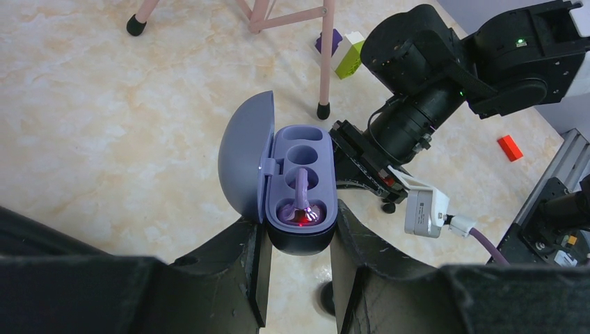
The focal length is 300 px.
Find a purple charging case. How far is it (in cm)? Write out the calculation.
Pixel: (263, 156)
Edge pixels: (229, 123), (334, 220)
Apparent size = sqrt((334 - 229)^2 + (220 - 123)^2) = 143 px
Physical size: about 5.2 cm
Depth = focal length * physical size / apparent size = 300 * 5.2 / 143 = 10.9 cm
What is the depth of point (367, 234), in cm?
9.6
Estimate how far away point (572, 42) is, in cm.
23.4
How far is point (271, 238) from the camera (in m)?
0.106
